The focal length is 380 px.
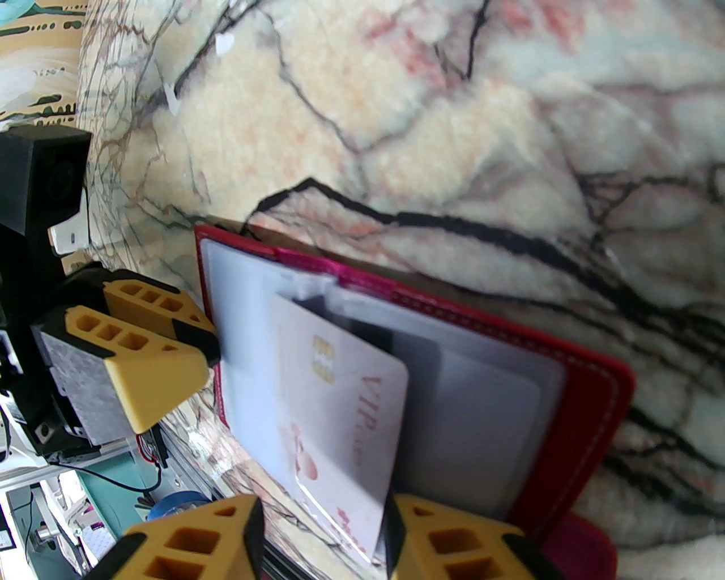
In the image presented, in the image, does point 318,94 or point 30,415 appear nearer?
point 318,94

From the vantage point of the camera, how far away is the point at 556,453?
0.205 ft

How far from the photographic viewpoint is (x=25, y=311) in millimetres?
122

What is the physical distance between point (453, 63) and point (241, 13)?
92mm

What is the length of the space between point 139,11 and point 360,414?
299 millimetres

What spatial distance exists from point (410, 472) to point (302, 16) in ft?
0.437

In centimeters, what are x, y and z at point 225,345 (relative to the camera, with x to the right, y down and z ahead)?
(-4.2, 2.2, 15.2)

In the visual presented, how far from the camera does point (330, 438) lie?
0.107 m

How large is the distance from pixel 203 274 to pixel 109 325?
4.5 cm

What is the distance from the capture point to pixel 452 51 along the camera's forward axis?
0.207 ft

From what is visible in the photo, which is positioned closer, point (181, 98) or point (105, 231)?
point (181, 98)

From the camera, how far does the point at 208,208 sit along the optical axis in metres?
0.152

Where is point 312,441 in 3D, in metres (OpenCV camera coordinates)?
(-0.005, 0.048, 0.116)

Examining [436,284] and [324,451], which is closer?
[436,284]

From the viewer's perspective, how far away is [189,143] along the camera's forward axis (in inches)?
6.10

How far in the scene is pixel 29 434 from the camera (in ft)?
0.400

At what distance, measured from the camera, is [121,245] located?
0.961ft
